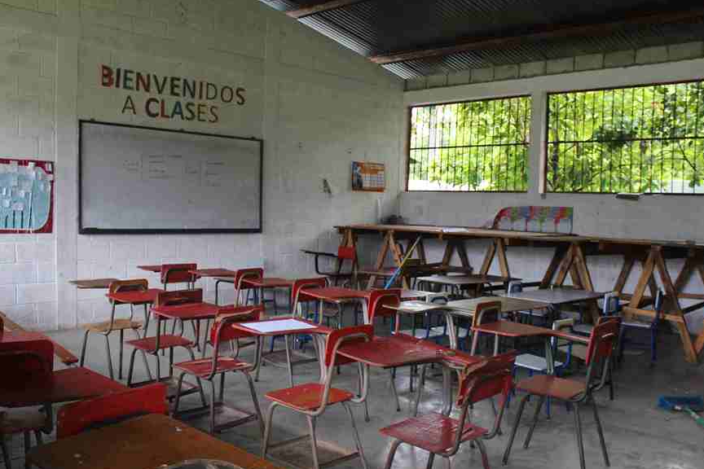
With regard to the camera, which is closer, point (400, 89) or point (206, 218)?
point (206, 218)

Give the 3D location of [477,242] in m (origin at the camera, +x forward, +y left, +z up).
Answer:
(9.41, -1.77, -0.11)

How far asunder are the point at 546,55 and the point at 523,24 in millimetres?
894

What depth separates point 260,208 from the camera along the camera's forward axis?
8.75 metres

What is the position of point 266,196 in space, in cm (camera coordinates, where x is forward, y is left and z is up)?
(882, 112, 49)

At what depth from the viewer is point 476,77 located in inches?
380

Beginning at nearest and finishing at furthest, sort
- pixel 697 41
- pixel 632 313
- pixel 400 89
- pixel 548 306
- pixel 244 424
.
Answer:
1. pixel 244 424
2. pixel 548 306
3. pixel 632 313
4. pixel 697 41
5. pixel 400 89

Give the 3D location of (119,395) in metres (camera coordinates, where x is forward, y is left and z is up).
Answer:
(1.99, 0.68, -0.47)

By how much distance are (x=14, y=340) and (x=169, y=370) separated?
7.37 ft

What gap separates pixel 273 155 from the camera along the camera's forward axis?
8867mm

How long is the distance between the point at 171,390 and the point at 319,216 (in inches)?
206

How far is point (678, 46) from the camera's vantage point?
7.79 metres

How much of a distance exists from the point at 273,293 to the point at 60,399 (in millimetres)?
5770

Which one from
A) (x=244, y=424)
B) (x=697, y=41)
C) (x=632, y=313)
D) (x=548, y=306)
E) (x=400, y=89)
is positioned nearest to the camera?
(x=244, y=424)

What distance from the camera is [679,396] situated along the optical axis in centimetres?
470

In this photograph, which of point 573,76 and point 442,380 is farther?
point 573,76

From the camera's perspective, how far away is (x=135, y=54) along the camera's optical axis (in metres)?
7.49

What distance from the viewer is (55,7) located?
22.6 feet

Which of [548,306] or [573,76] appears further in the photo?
[573,76]

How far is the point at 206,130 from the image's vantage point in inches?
320

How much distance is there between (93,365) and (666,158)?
6.66 m

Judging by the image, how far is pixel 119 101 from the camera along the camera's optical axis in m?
7.39

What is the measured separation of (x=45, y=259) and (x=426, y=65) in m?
5.81
